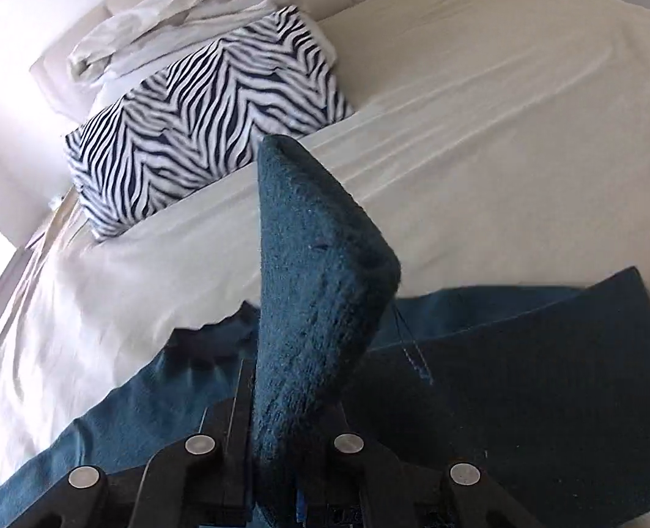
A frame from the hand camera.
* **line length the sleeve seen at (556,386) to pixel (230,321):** 0.259 m
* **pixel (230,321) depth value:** 0.320 m
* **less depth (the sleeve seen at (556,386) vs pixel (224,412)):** pixel (224,412)
